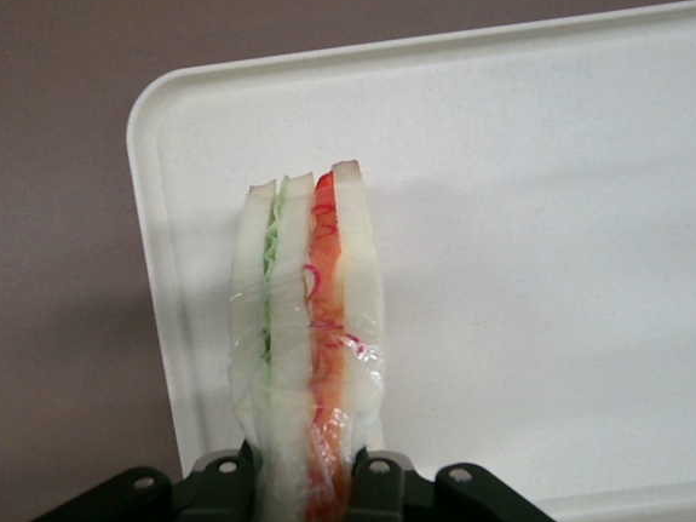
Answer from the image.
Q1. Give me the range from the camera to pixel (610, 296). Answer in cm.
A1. about 24.6 centimetres

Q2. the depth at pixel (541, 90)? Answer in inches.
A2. about 9.4 inches

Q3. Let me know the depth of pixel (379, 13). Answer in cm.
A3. about 23.7 centimetres

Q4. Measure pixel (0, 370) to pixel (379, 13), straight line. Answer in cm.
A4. about 27.1 centimetres

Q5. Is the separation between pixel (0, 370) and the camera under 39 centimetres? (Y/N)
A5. Y

